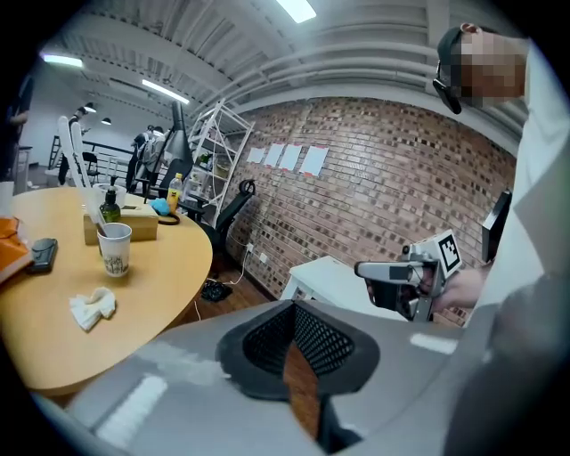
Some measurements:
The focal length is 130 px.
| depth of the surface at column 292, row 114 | 1.408 metres. |
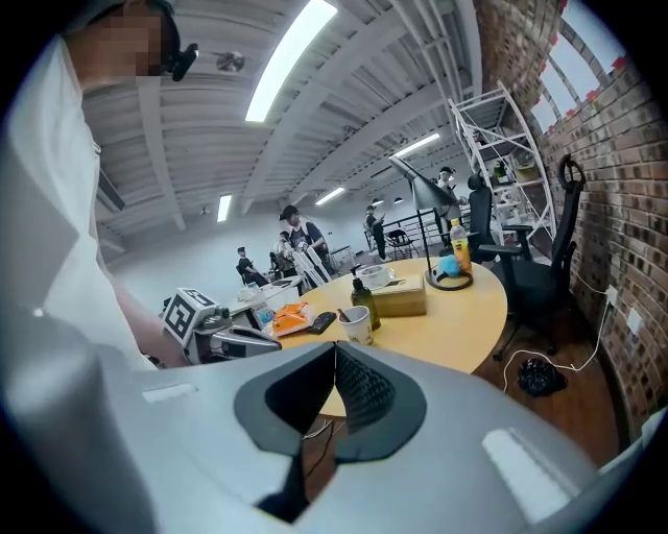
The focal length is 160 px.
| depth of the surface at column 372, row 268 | 0.565 metres. |
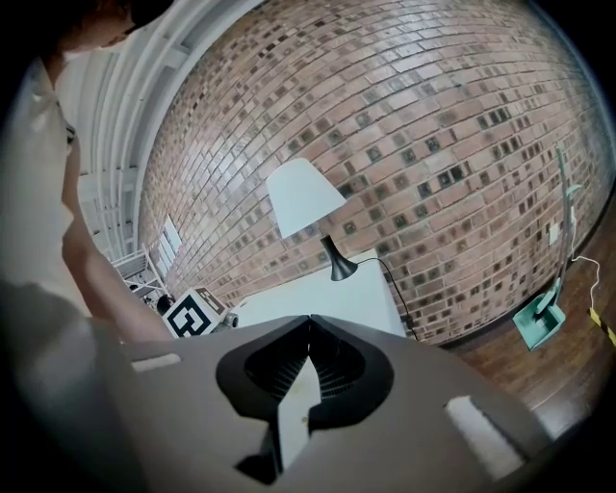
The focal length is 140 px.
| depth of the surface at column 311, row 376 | 0.179 metres. |
